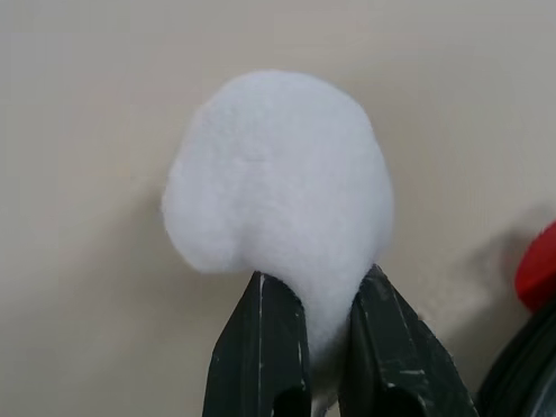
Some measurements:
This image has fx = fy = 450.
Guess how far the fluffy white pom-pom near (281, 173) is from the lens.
7.6cm
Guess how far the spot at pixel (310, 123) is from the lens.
8.0cm
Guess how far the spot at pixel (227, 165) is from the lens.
8.1cm
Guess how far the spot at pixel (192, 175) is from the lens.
8.5cm
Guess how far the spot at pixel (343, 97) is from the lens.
8.8cm
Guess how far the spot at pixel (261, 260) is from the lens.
7.5cm
